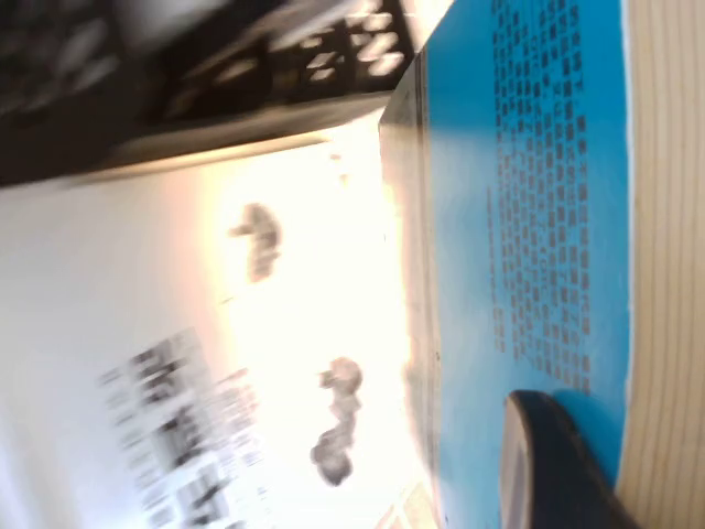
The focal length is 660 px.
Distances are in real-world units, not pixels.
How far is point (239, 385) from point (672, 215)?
0.260 m

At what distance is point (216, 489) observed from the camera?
291mm

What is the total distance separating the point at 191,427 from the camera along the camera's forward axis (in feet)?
0.950

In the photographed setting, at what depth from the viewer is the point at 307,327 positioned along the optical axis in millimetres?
368

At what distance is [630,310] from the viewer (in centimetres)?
8.5

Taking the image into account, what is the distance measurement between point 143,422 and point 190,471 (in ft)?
0.099

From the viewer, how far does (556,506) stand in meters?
0.074

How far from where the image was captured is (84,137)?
9.96 inches

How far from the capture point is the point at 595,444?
0.093m

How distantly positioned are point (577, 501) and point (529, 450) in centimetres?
1.3

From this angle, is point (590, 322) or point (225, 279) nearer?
point (590, 322)

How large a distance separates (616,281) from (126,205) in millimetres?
249

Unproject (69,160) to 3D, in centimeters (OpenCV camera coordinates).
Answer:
(-10.6, -4.3, 25.6)

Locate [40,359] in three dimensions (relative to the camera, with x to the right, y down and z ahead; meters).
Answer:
(-0.113, 0.032, 0.246)

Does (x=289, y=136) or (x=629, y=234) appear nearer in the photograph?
(x=629, y=234)

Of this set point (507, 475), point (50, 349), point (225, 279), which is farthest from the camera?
point (225, 279)

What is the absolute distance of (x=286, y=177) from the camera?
0.386m

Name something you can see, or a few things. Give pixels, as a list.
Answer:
- blue cover (529, 166)
